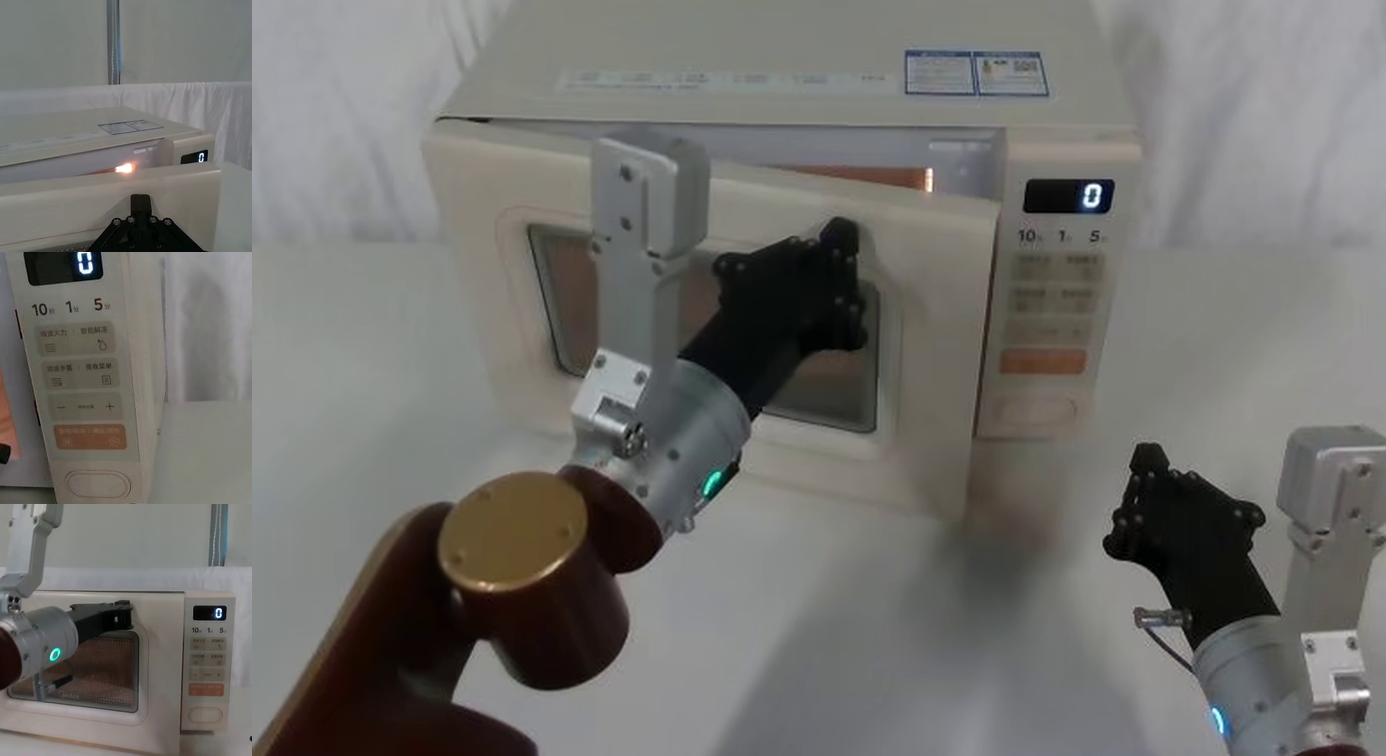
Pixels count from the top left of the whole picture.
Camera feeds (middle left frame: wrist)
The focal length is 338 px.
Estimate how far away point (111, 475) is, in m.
0.28
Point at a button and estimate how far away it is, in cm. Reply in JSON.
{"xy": [97, 483], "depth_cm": 28.8}
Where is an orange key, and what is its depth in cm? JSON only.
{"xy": [90, 437], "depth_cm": 27.0}
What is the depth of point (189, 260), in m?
0.53
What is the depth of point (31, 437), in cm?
29.5
